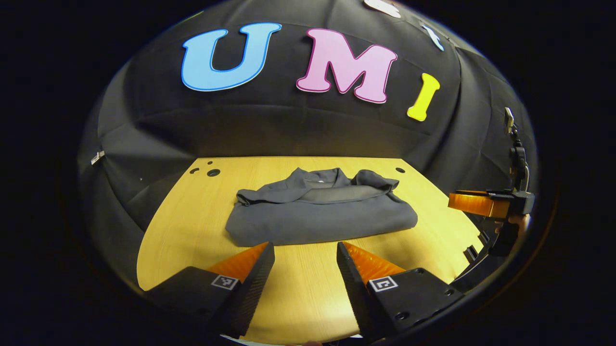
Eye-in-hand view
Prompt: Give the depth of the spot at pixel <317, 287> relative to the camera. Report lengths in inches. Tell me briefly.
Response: Looks like 9 in.

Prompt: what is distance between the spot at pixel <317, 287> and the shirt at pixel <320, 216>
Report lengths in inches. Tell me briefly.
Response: Roughly 7 in in a straight line.

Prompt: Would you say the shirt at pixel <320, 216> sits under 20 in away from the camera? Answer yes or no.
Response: yes

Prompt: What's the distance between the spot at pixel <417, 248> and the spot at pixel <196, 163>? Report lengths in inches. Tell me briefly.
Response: Close to 35 in.

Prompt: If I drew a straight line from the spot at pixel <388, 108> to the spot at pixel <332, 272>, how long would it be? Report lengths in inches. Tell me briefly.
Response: Close to 26 in.

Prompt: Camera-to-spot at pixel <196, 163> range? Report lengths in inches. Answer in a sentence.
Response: Its depth is about 22 in.

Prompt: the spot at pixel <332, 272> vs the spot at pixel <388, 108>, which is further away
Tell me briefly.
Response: Looks like the spot at pixel <388, 108>.

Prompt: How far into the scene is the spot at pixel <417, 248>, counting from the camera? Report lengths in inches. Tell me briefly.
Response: Looks like 12 in.

